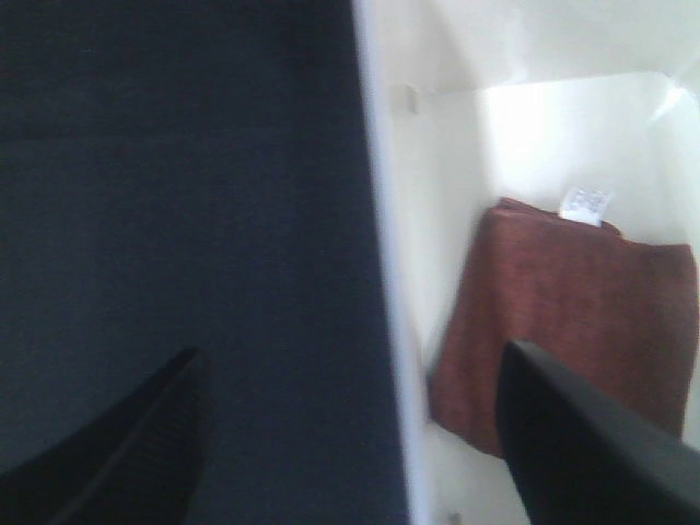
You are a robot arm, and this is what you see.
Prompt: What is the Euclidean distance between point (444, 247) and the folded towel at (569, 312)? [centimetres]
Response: About 9.6 centimetres

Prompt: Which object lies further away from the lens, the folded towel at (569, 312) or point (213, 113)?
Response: Point (213, 113)

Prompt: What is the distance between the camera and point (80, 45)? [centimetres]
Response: About 46.2 centimetres

